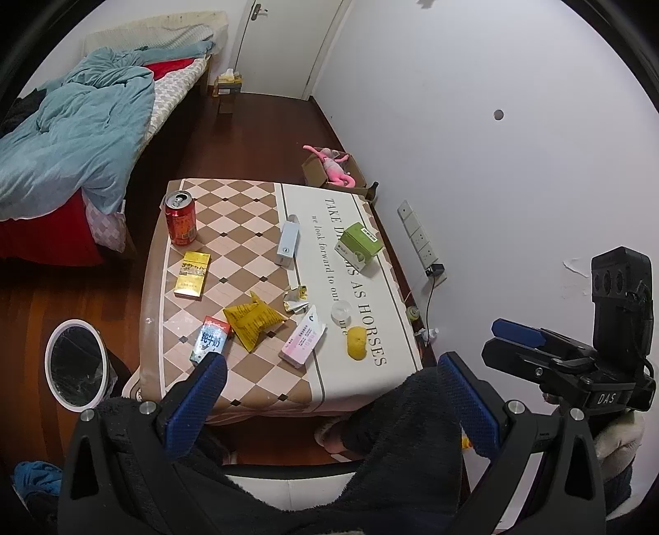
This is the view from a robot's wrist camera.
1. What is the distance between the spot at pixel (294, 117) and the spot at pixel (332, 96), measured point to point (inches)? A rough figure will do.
About 15 inches
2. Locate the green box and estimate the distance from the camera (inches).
(361, 246), 22 inches
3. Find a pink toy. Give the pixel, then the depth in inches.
(334, 169), 50 inches
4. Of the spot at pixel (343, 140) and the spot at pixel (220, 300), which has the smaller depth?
The spot at pixel (220, 300)
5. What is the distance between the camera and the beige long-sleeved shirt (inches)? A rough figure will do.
No beige long-sleeved shirt in view
